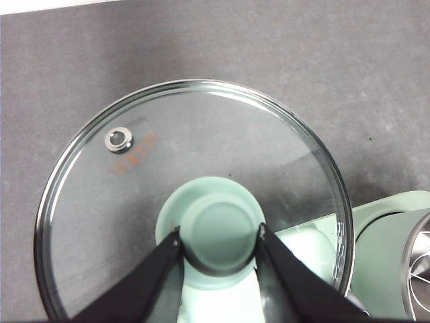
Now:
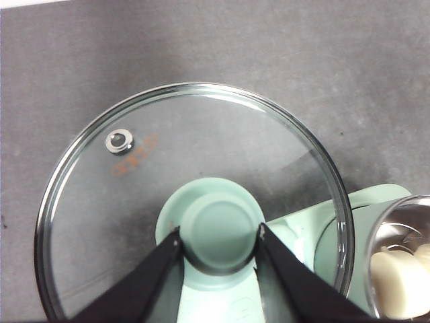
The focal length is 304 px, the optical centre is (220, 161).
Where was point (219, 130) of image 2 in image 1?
[248, 133]
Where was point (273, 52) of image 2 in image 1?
[301, 56]
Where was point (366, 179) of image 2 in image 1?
[395, 185]
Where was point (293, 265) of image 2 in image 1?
on the gripper
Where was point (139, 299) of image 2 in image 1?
on the gripper
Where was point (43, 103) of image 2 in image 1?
[78, 103]
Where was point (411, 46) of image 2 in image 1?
out of view
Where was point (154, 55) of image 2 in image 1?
[185, 58]
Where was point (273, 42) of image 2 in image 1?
[301, 46]
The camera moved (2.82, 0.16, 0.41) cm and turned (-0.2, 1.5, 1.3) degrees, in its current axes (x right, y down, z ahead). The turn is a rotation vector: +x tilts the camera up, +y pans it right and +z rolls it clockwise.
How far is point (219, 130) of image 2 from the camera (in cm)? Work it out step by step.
Same point in image 1: (248, 133)
Lens distortion: small
Without the rotation = (248, 133) rotated by (0.2, -1.5, -1.3) degrees = (239, 131)
Shift in x = 239 - 219 = 20 px
Pixels from centre = 239 - 220 = 19 px
Depth = (focal length * move right - pixels from centre * move ahead) / shift = (304 * 2.82 - 19 * 0.41) / 20 = (857.28 - 7.79) / 20 = 849.49 / 20 = 42.5 cm
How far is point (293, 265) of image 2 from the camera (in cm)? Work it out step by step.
Same point in image 1: it moves with the camera, so can't triangulate
Depth by eye: about 8.8 cm
